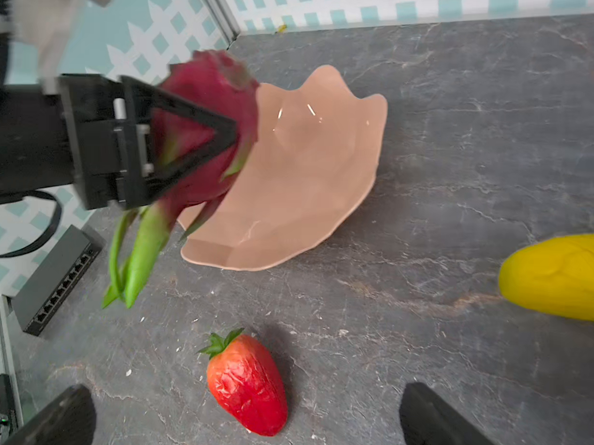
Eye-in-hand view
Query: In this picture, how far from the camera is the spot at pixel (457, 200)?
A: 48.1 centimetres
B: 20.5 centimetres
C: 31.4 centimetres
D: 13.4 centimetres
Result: C
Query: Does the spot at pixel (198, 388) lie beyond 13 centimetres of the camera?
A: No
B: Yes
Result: B
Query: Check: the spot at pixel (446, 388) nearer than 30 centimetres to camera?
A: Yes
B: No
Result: A
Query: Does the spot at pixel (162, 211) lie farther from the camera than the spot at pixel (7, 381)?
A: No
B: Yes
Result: A
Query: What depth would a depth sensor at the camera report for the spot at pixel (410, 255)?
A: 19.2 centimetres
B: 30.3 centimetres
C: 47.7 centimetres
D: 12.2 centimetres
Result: B
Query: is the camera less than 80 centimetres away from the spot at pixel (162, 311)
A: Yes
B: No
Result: A
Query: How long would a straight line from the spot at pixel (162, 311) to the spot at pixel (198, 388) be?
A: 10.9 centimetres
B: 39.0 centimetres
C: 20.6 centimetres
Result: A
